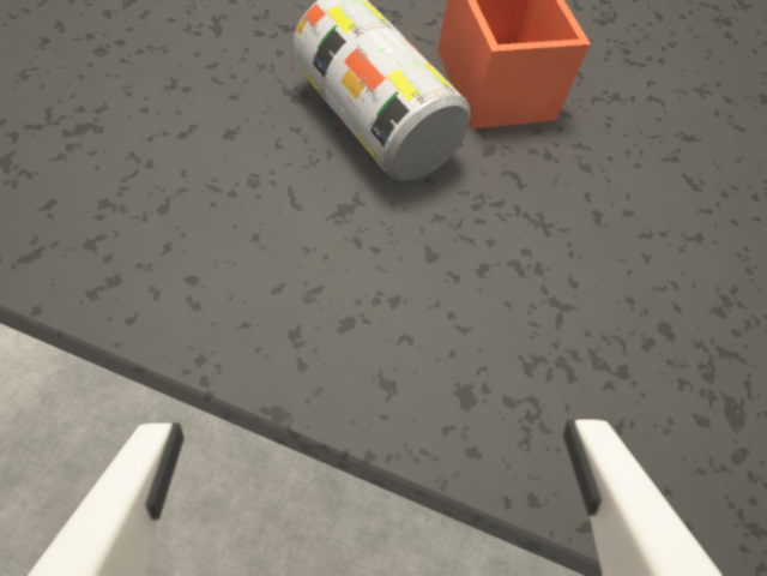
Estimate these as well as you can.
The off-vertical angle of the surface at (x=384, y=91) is 54 deg.
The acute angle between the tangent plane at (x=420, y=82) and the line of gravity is 90 deg.
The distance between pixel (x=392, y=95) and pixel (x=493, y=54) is 0.077m.
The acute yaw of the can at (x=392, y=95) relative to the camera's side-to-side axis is 56 deg.
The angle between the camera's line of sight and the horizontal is 58 deg.
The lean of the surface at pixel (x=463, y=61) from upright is 0 deg.
